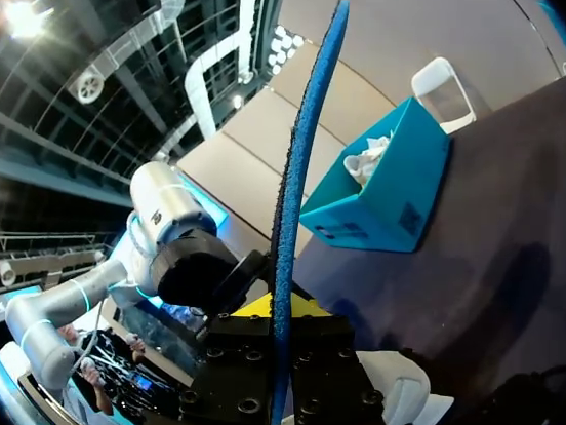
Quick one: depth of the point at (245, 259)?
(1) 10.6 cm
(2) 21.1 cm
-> 2
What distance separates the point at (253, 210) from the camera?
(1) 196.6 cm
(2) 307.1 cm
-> 1
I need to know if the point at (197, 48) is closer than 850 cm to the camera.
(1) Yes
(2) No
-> 1
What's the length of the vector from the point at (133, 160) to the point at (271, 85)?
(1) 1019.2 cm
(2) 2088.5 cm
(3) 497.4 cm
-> 3
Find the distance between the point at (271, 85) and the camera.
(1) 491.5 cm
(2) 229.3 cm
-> 2
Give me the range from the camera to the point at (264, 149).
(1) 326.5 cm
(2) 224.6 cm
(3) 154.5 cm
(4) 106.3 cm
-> 2
